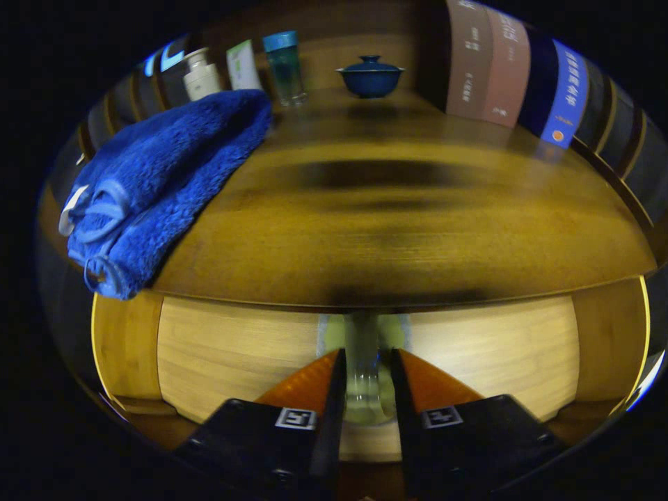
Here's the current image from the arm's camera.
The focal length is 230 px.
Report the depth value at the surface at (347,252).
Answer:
Approximately 8.6 cm.
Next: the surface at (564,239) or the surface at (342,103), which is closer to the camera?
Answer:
The surface at (564,239).
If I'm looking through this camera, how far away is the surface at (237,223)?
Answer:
Approximately 10.6 cm.
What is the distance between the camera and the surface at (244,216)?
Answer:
Approximately 10.8 cm.
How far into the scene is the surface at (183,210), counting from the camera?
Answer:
Approximately 10.1 cm.
